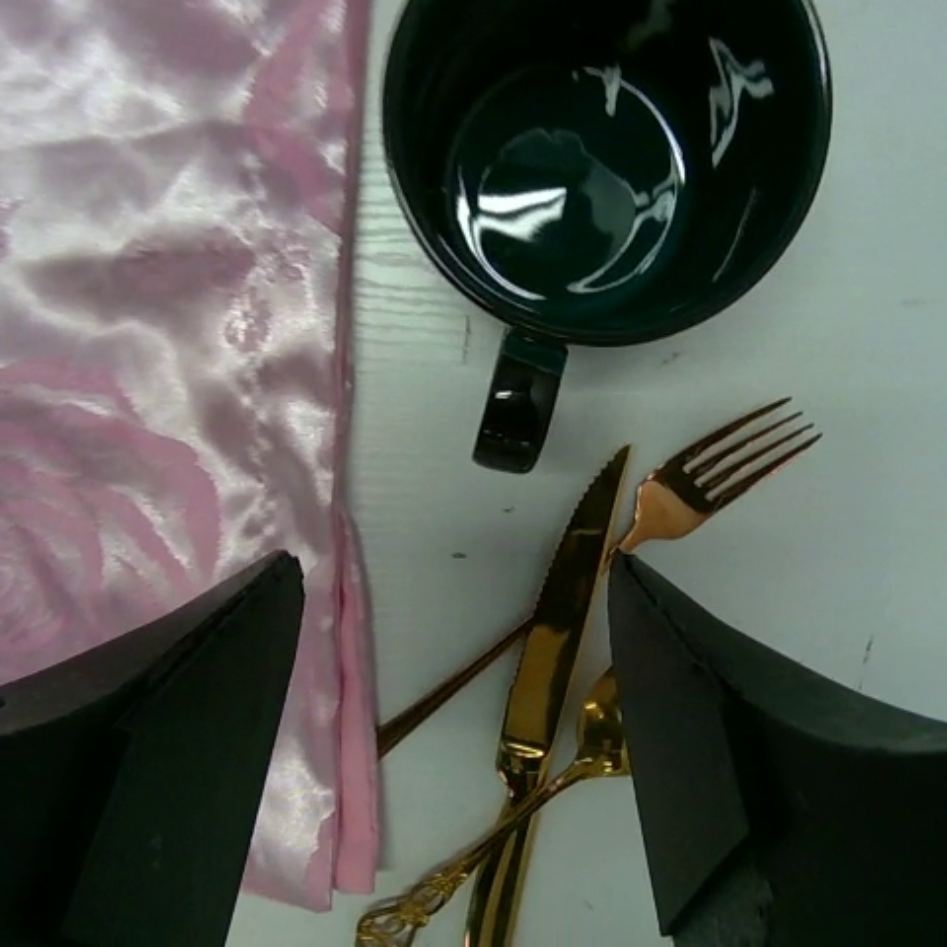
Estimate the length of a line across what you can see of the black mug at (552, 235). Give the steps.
Physical span ≈ 7.7 cm
Edge pixels: (415, 235), (794, 235)
Span in the image = 794 − 415 = 379 px
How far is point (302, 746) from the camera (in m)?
0.257
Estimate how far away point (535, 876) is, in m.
0.274
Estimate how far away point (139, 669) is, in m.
0.087
